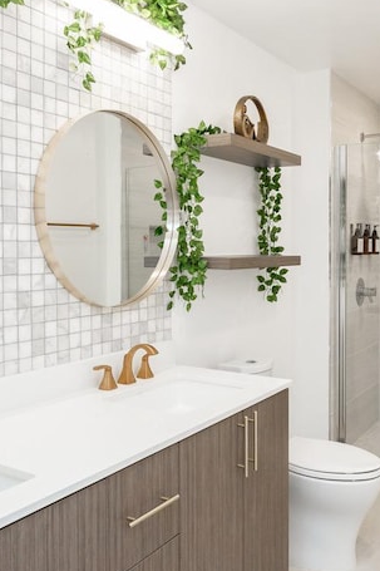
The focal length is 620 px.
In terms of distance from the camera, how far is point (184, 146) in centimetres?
253

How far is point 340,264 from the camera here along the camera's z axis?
3.72m

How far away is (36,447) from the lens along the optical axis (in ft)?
5.01

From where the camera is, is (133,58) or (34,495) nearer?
(34,495)

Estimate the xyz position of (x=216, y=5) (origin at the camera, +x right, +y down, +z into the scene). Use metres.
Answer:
(0.12, -1.17, 2.75)

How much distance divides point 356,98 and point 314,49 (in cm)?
87

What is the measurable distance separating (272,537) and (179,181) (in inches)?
55.1

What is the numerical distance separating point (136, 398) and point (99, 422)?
342mm

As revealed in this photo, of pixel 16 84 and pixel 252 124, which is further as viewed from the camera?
pixel 252 124

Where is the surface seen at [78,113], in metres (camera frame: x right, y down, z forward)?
(-0.35, -0.55, 2.11)

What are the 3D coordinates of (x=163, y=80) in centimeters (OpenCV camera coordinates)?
(-9, -78, 251)

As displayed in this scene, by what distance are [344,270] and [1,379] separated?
2465 millimetres

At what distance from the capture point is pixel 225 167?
2944mm

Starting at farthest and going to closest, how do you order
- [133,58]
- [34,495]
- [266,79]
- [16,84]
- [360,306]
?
1. [360,306]
2. [266,79]
3. [133,58]
4. [16,84]
5. [34,495]

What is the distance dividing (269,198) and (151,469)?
2000 millimetres

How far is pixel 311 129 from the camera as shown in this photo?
3602mm

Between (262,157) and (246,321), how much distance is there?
0.79m

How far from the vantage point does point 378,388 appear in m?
4.06

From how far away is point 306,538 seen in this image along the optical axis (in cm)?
249

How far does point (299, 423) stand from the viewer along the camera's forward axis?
3.59 m

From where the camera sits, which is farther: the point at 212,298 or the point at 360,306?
the point at 360,306

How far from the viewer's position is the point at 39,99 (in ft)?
6.49

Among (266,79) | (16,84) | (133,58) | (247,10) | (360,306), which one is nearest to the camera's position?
(16,84)
